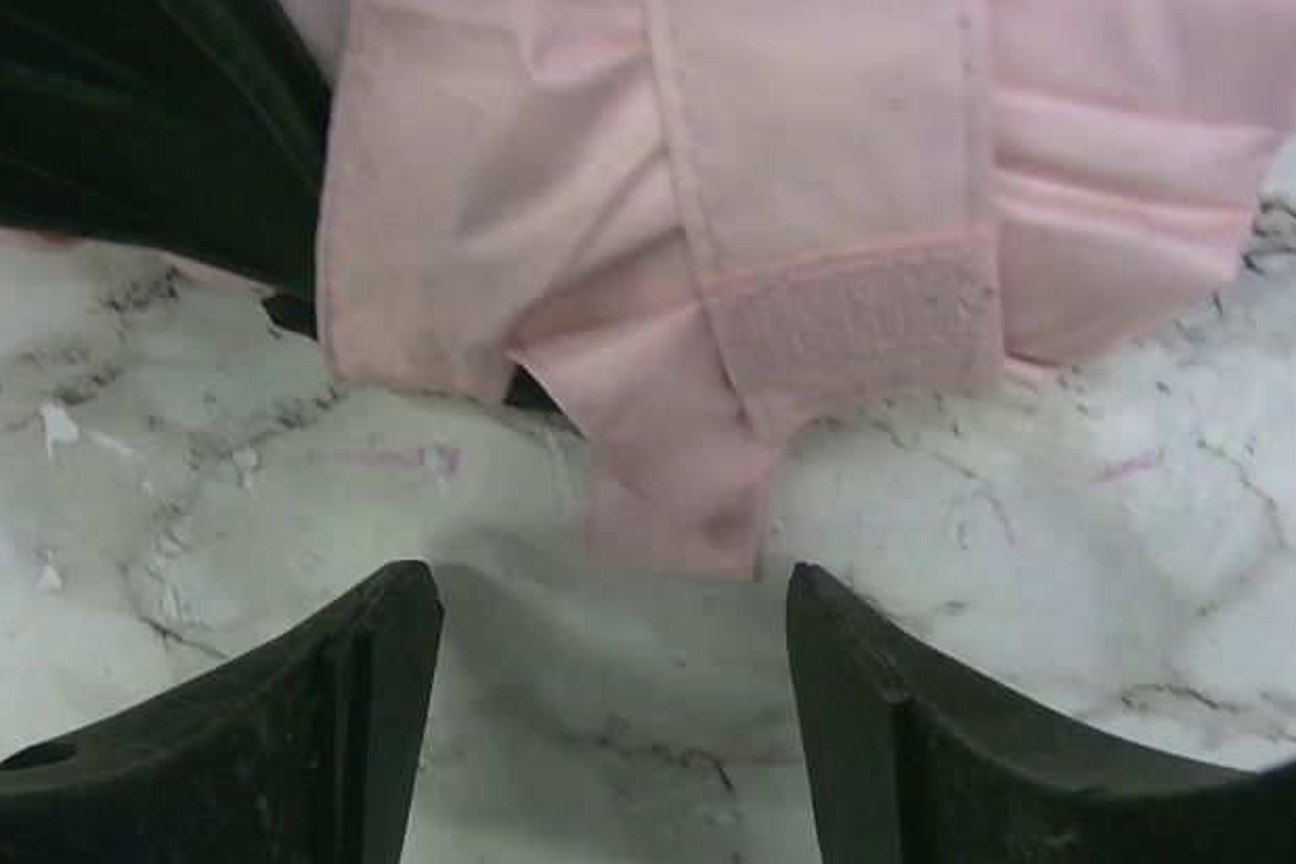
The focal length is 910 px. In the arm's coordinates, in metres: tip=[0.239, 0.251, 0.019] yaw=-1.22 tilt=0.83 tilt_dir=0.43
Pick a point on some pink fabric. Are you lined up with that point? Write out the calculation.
Pink fabric: at (768, 193)
Going straight down, the gripper lands at: (613, 580)
Offset right in the picture ≈ 0.023 m
Offset up in the picture ≈ 0.049 m
Picture right, in the arm's axes = (cos(yaw), sin(yaw)) = (cos(-1.22), sin(-1.22)) = (0.344, -0.939)
Picture up, in the arm's axes = (-sin(yaw), cos(yaw)) = (0.939, 0.344)
Move = offset right * picture right + offset up * picture up = 0.023 * (0.344, -0.939) + 0.049 * (0.939, 0.344) = (0.054, -0.005) m
New position = tip + move = (0.239, 0.251) + (0.054, -0.005) = (0.293, 0.246) m
Length of the move = sqrt(0.054^2 + (-0.005)^2) = 0.054 m
Lined up (within 0.02 m)? 0.054 >= 0.02, so no
